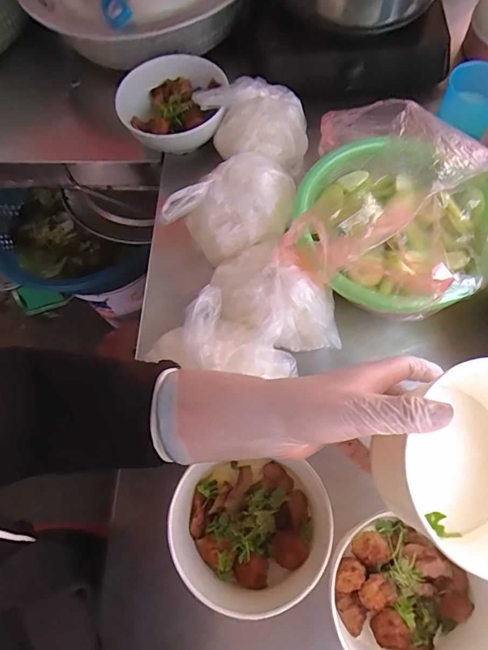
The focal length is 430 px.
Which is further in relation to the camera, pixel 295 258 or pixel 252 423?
pixel 295 258

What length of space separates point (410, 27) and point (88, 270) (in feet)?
2.442

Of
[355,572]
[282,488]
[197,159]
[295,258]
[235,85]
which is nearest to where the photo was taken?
[355,572]

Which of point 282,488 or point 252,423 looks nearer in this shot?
point 252,423

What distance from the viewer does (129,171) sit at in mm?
648

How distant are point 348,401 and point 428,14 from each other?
65.4 centimetres

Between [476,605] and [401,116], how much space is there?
47.0 cm

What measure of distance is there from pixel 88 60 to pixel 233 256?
1.345ft

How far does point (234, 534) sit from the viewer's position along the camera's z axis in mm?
390

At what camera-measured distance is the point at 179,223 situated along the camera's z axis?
20.69 inches

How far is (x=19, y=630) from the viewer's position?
0.205 metres

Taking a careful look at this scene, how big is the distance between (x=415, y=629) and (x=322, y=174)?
0.472 metres

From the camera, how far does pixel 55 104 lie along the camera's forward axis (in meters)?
0.677

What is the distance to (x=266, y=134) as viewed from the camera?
55.5cm

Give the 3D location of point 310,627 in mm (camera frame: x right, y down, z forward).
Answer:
(63, 288, 396)

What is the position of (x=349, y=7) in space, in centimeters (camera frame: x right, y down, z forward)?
(14.2, -42.8, 59.5)

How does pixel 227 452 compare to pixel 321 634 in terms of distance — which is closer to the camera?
pixel 227 452

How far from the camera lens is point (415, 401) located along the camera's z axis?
0.854ft

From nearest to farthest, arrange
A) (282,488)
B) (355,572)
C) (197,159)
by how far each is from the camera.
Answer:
1. (355,572)
2. (282,488)
3. (197,159)

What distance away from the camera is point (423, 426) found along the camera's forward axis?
0.255 meters

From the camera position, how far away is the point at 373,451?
0.336 m

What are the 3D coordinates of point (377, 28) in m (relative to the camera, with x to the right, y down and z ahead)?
(0.188, -0.417, 0.621)

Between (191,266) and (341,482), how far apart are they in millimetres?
329
